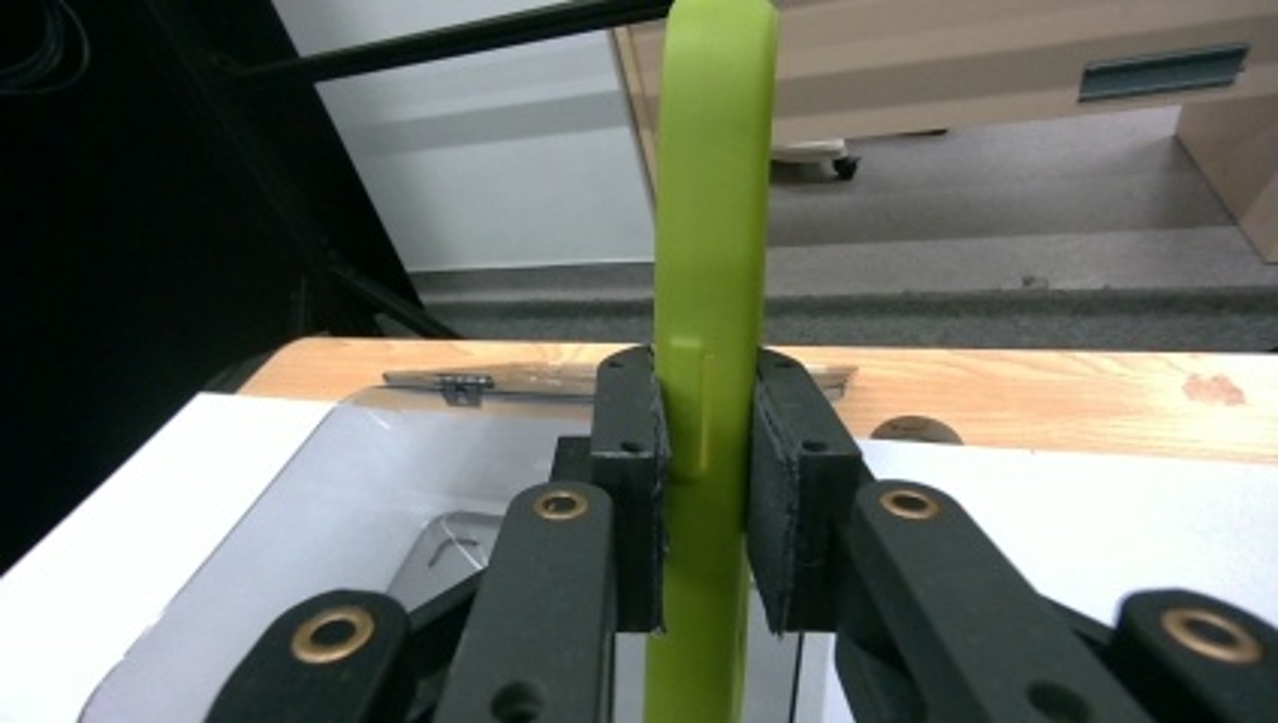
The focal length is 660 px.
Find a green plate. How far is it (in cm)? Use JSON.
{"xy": [718, 227], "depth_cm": 8.3}
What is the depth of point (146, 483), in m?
0.468
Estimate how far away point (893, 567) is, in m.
0.060
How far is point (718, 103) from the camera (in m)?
0.080
